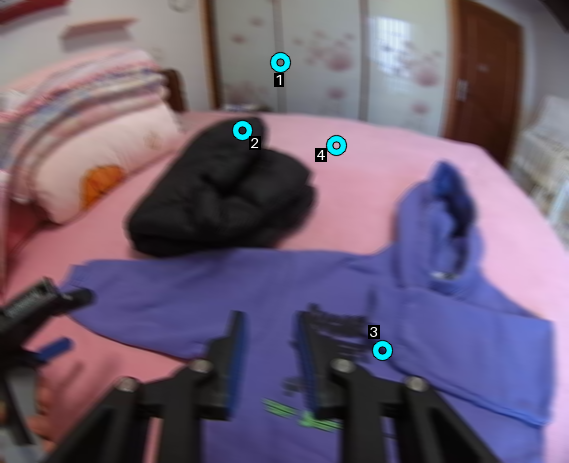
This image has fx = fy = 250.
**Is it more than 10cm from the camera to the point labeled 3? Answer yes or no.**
yes

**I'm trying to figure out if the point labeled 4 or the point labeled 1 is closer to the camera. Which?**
point labeled 4

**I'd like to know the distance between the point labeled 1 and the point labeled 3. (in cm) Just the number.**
218.0

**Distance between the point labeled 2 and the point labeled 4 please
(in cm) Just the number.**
57.5

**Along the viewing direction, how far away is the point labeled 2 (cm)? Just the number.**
41.6

